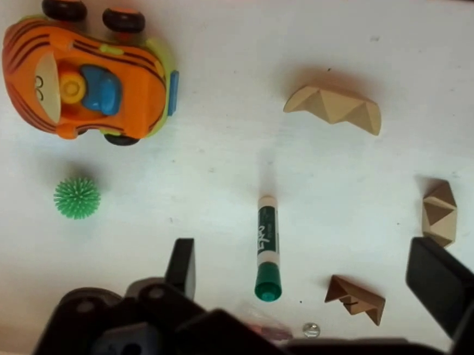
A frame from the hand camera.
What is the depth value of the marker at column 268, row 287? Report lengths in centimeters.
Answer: roughly 25.8 cm
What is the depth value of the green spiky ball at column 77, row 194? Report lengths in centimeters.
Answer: roughly 33.7 cm
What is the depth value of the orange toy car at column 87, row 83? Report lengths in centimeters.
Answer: roughly 27.6 cm
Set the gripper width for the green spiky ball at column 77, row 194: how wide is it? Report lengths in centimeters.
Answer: roughly 3.7 cm
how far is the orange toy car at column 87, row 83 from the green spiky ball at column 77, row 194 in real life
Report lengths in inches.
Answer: roughly 4.0 in
